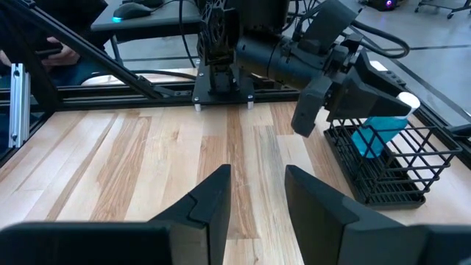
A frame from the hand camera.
Straight-line from the fingertips, is the white cap at x=405, y=96 further than 10cm away? Yes or no? Yes.
From the camera's perspective, does the small bottle at x=391, y=124 sit right or left of the hand? Right.
Would going 8cm forward take the gripper's fingertips beyond the small bottle at x=391, y=124? Yes or no? No.
